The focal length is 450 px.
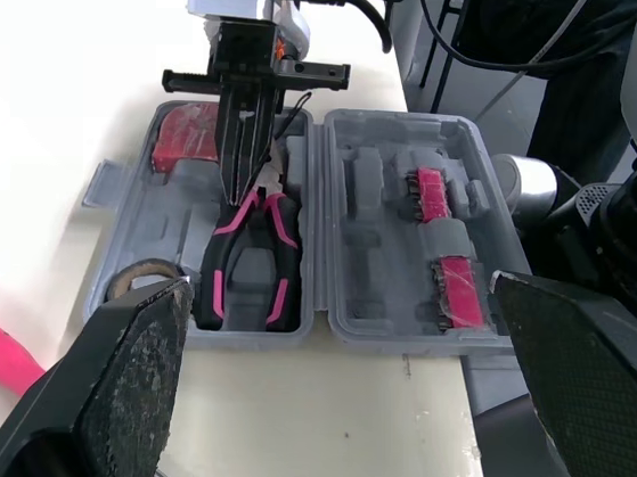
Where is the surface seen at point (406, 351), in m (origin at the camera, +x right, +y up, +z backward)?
(0.044, -0.056, -0.226)

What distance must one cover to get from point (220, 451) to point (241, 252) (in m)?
0.109

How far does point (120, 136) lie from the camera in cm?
33.6

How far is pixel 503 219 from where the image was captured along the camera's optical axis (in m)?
0.289

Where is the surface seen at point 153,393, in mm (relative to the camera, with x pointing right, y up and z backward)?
(-28, -27, -76)

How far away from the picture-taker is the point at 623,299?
0.298m

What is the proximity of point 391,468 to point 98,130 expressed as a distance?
30.6cm

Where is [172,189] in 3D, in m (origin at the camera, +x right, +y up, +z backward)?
(-0.094, 0.032, -0.292)

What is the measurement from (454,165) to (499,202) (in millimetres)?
47

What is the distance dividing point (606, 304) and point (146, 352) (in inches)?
2.97

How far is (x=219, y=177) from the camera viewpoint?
299 millimetres

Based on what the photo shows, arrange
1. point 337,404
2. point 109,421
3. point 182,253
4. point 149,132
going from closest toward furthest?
point 109,421
point 337,404
point 182,253
point 149,132

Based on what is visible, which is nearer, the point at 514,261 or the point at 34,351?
the point at 34,351

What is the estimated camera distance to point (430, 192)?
29.2cm

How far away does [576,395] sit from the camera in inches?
2.90

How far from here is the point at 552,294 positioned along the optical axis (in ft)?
0.266

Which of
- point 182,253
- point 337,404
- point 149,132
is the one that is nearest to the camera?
point 337,404

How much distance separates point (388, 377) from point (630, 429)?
176 millimetres

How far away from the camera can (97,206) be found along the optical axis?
0.268m

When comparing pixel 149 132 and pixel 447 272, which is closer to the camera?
pixel 447 272

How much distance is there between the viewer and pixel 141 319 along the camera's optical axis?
7.2 cm

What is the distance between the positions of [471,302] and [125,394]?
0.209m
